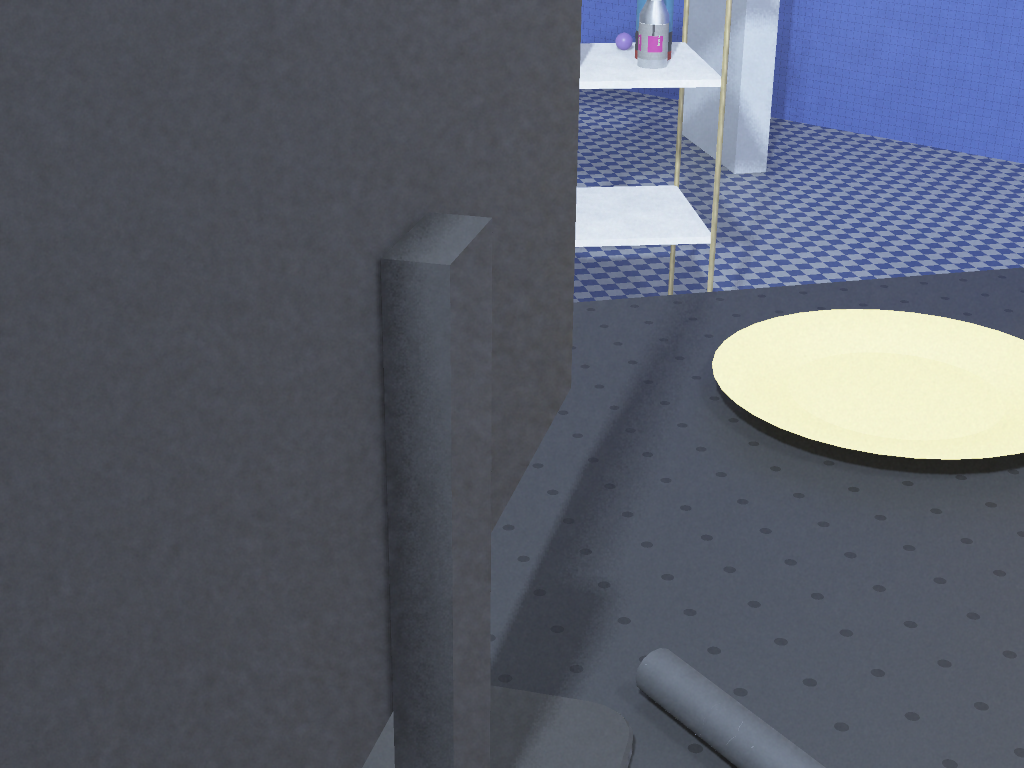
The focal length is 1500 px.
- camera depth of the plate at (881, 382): 1109 millimeters
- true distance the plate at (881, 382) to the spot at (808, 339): 79 millimeters
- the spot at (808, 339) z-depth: 1167 millimeters
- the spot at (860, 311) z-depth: 1203 millimeters
